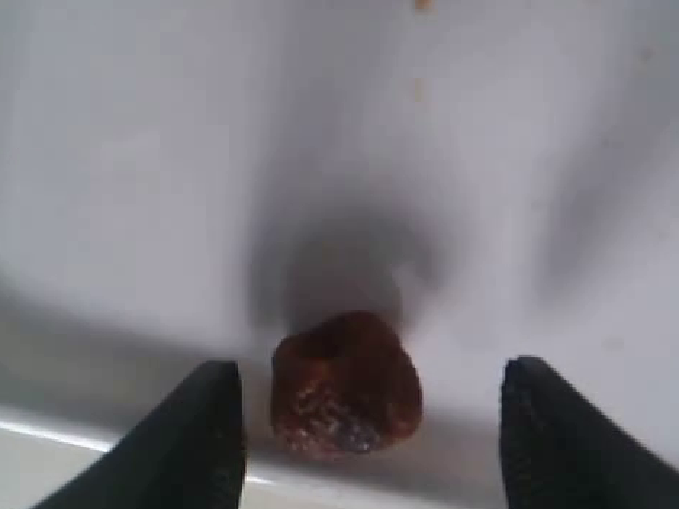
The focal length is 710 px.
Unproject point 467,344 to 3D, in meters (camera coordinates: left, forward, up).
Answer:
(-0.024, 0.136, -0.017)

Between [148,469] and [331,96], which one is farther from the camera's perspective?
[331,96]

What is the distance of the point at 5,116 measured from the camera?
0.377 feet

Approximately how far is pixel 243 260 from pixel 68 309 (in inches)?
1.25

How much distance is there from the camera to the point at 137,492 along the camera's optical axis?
0.080m

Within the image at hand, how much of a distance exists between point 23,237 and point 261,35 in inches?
2.08

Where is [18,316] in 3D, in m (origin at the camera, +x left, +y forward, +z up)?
(0.056, 0.129, -0.011)

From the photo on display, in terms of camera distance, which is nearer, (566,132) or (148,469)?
(148,469)

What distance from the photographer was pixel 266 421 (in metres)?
0.136

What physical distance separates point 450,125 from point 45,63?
0.214 ft

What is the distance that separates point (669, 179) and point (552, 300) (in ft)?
0.099

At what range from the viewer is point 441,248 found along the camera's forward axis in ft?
0.420

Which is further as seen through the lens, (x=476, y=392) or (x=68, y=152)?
(x=476, y=392)

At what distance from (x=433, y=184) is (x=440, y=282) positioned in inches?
0.74

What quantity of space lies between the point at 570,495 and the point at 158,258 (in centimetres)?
7.6

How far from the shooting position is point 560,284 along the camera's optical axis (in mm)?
132

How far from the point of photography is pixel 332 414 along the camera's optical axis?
0.377ft

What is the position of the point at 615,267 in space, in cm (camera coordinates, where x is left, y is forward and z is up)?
(-5.1, 13.1, -0.2)

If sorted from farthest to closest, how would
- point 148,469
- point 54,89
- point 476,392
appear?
point 476,392
point 54,89
point 148,469

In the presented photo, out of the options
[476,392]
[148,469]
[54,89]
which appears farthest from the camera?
[476,392]

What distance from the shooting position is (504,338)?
5.36 inches

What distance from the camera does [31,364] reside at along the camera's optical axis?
0.131 m

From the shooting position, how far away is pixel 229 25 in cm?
11.1
